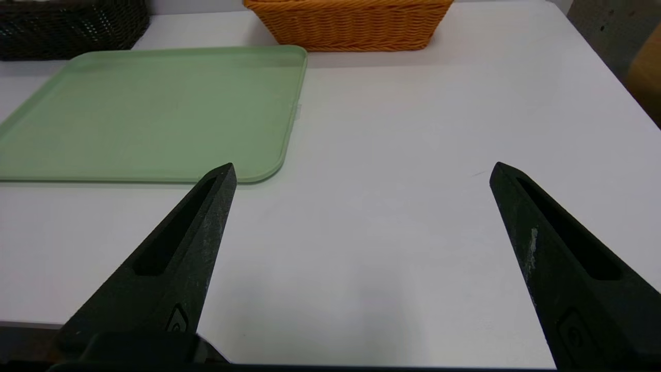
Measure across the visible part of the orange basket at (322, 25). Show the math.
Actual size ≈ 23.5 cm
Edge pixels: (266, 25), (437, 25)
Size in pixels = 437 − 266 = 171 px
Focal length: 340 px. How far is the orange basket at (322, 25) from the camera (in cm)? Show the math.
Depth = focal length × actual size ÷ size in pixels = 340 × 23.5 ÷ 171 = 46.7 cm
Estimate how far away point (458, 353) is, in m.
0.232
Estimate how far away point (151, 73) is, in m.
0.494
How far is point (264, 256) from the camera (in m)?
0.292
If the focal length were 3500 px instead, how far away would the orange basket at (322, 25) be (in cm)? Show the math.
Depth = focal length × actual size ÷ size in pixels = 3500 × 23.5 ÷ 171 = 481.0 cm
